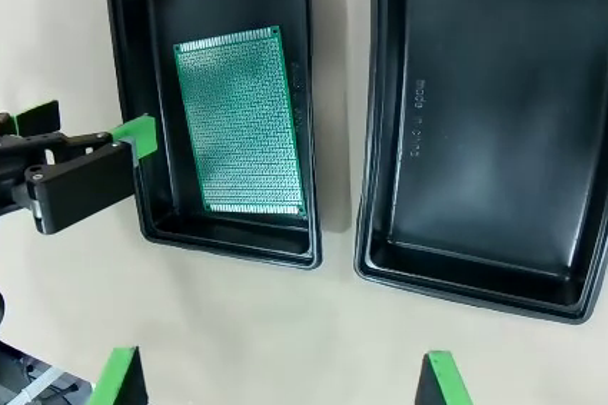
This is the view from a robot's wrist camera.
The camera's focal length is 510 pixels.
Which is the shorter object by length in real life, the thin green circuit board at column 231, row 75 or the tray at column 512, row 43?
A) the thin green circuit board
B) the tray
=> A)
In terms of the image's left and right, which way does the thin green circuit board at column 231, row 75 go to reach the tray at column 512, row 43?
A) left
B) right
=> B)
